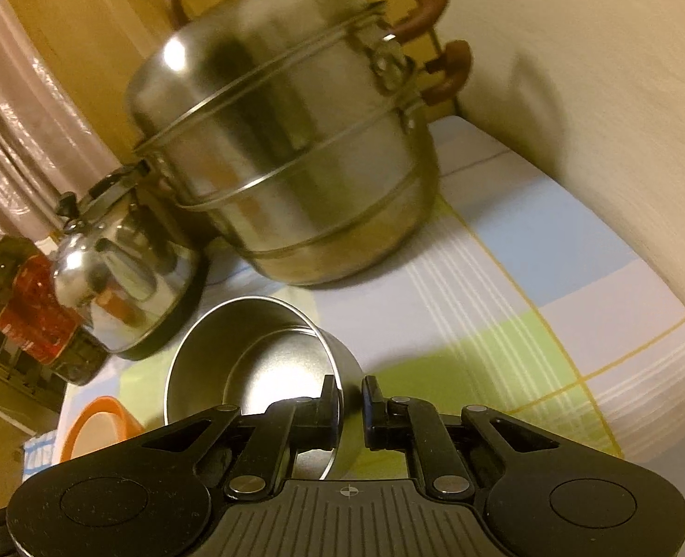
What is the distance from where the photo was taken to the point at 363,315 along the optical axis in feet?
1.048

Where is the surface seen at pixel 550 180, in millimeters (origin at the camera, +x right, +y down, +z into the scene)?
(227, -111, 322)

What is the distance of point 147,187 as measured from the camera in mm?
425

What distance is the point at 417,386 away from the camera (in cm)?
25.0

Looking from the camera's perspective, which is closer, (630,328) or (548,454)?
(548,454)

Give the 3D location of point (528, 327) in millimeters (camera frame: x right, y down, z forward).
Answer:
(142, 36, 238)

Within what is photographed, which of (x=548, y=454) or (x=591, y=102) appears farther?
(x=591, y=102)

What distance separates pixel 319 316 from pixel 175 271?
8.97 inches

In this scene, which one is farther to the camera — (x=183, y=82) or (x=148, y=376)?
(x=148, y=376)

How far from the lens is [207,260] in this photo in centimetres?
51.0

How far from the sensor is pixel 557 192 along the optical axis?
308 mm

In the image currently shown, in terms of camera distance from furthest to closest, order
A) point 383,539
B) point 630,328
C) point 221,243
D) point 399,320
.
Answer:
point 221,243 > point 399,320 > point 630,328 > point 383,539

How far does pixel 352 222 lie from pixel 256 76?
0.479 ft

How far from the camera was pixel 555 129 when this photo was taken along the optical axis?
0.287 metres

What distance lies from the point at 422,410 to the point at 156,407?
1.298 feet

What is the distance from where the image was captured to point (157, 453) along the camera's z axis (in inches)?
2.34

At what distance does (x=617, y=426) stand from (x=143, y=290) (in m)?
0.485

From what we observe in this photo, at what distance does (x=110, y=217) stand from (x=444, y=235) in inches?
15.57

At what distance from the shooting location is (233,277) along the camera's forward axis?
0.458 metres

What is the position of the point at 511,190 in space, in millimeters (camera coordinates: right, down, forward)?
(183, -98, 339)

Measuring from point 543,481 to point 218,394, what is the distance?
0.176 metres

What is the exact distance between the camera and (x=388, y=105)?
0.815 feet

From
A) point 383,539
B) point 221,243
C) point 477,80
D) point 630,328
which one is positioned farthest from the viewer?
point 221,243
